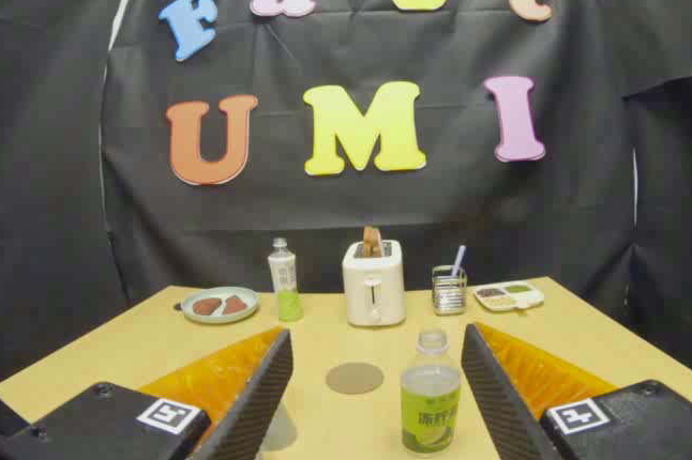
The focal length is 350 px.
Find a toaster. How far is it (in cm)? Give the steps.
Pixel: (374, 285)
Edge pixels: (344, 285), (403, 281)
Span in the image = √((403 - 344)² + (285 - 281)²) = 59 px
Physical span ≈ 12.0 cm
Depth = focal length × physical span / span in the image = 350 × 12.0 / 59 = 71.2 cm
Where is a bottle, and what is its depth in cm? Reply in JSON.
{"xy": [429, 394], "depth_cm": 27.0}
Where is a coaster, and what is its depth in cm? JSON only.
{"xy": [355, 378], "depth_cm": 48.4}
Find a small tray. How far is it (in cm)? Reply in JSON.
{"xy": [510, 294], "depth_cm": 76.0}
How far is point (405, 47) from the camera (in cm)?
99.7
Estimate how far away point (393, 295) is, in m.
0.68
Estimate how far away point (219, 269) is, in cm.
94.4
